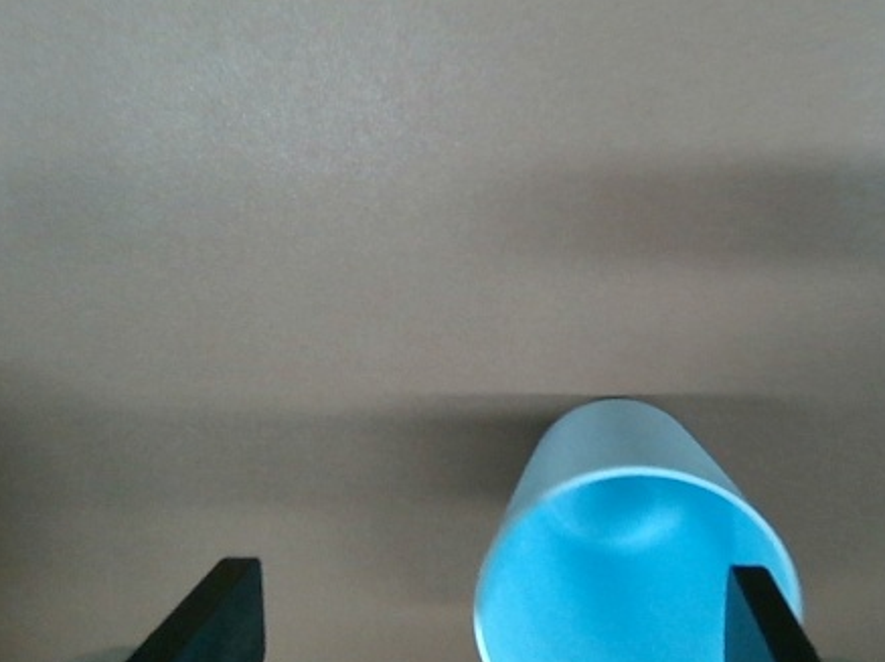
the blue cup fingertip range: 4.4 in.
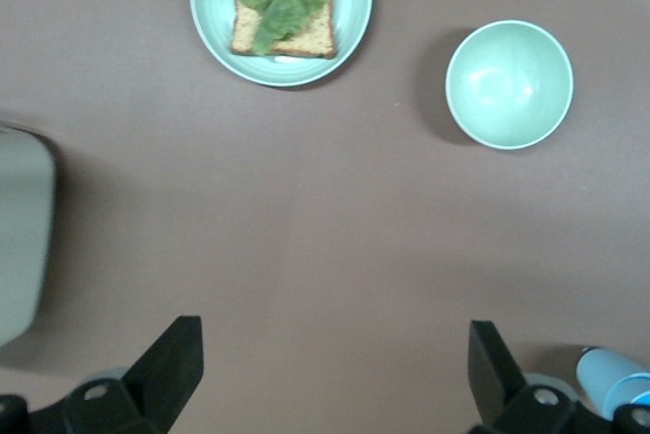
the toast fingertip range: 15.8 in.
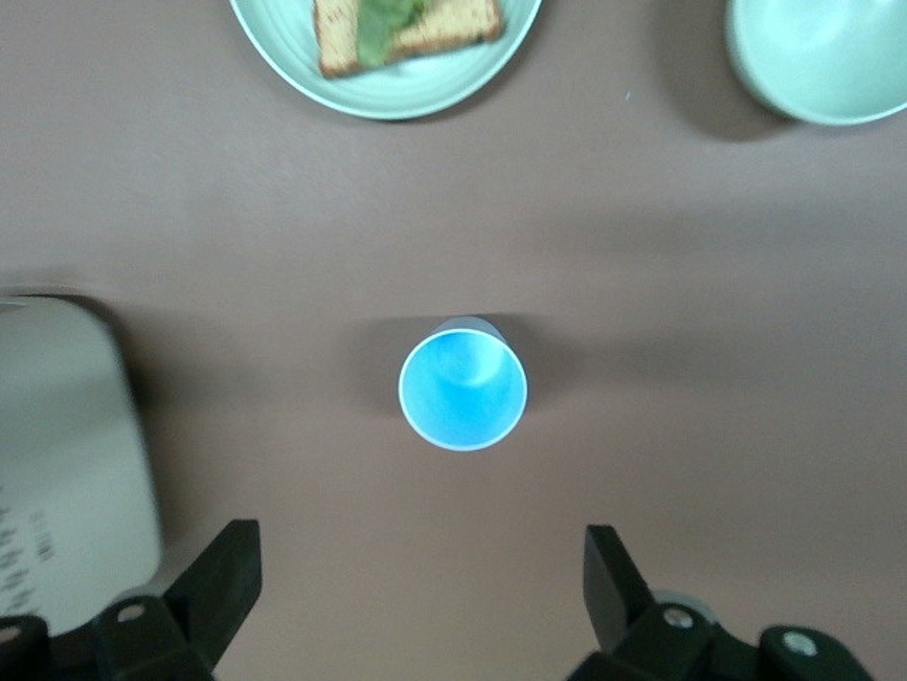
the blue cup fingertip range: 10.0 in.
